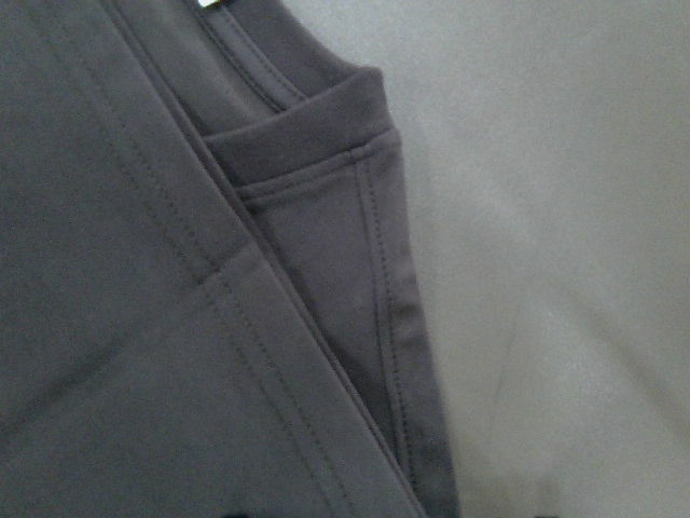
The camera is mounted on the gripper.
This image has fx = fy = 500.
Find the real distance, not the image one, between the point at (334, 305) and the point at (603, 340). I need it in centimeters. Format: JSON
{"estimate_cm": 7.8}
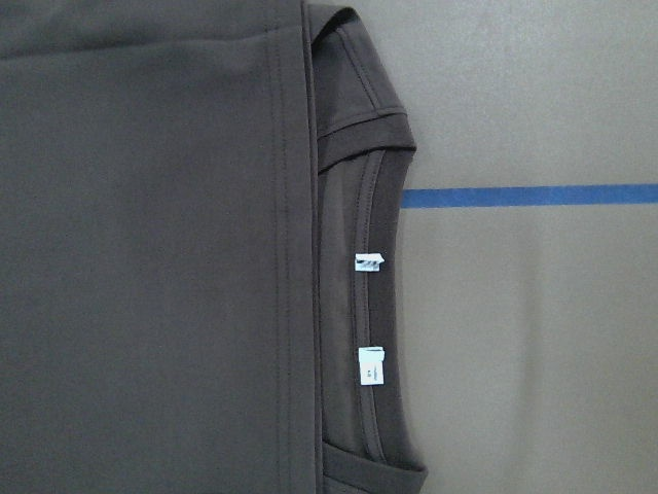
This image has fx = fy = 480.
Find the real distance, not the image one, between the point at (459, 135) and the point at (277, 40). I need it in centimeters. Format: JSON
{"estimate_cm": 11.1}
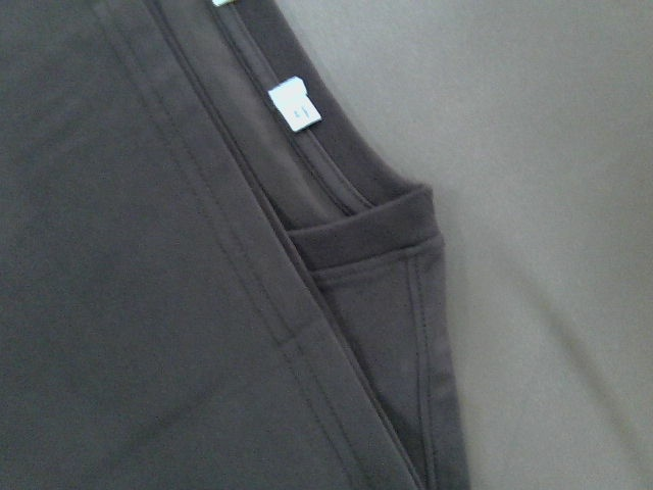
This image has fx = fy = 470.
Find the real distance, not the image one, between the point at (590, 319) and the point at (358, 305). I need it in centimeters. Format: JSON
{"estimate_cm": 8.4}
